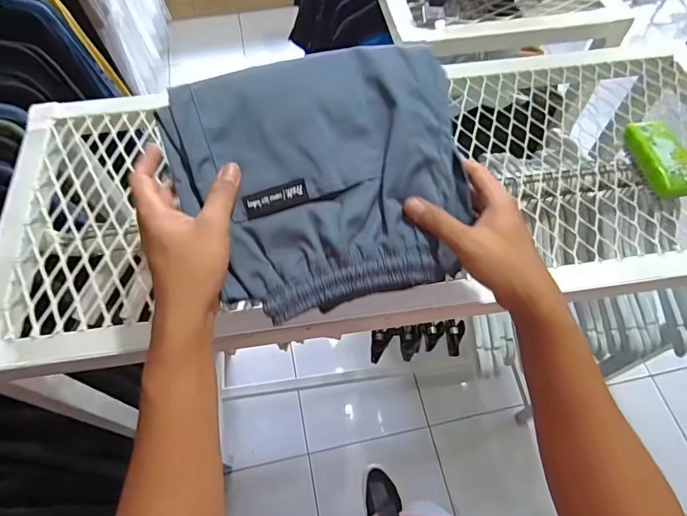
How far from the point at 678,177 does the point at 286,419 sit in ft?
4.166

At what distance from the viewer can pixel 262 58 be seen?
2.503 m

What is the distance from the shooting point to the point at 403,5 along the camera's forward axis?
74.7cm

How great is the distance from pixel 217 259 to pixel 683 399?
1836 mm

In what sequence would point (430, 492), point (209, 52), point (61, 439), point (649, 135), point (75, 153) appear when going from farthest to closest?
point (209, 52)
point (430, 492)
point (61, 439)
point (75, 153)
point (649, 135)

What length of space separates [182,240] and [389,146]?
193 mm

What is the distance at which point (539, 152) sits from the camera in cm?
59.1

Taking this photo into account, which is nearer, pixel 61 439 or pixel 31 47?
pixel 61 439

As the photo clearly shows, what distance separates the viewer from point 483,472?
1.331 metres

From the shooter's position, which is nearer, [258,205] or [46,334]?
[258,205]

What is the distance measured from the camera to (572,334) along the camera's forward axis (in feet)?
1.167

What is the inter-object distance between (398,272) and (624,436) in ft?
0.724

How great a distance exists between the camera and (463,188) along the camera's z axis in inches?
16.66

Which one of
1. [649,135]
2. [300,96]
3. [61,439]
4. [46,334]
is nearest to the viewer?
[300,96]

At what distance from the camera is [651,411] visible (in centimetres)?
150.1

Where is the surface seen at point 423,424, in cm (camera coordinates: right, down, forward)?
(26.0, 53.9, 144.6)

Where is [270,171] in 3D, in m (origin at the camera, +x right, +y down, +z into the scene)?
(-0.065, -0.077, 0.396)

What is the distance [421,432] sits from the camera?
1.439 metres

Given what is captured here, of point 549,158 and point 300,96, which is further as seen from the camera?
point 549,158

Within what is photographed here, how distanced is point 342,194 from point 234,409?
123.1 centimetres

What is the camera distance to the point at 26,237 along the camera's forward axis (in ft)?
1.751

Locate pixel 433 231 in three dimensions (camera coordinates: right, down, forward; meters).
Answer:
(0.077, -0.023, 0.382)

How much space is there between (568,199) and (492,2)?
0.453 m
